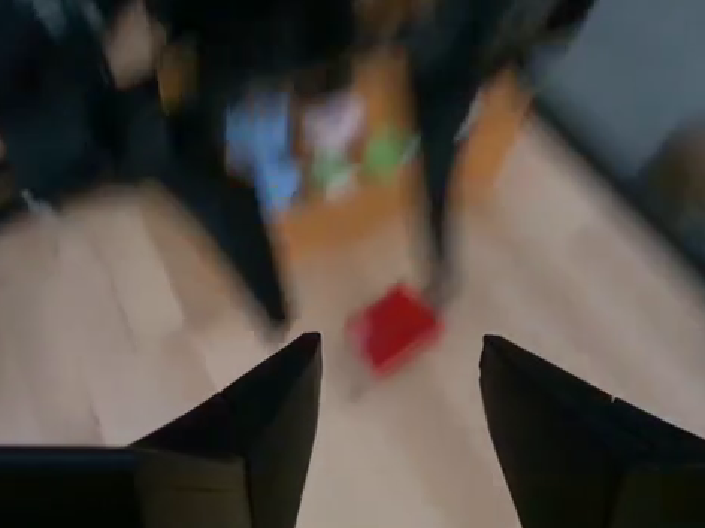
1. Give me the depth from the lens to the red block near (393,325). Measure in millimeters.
About 329 mm.
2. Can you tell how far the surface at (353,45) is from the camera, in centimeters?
14 cm, roughly.
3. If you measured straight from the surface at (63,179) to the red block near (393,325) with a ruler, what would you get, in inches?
Close to 9 in.
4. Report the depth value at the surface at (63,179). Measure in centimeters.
Depth: 16 cm.
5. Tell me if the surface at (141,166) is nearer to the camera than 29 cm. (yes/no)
Yes.
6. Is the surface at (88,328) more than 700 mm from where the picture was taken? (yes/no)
No.
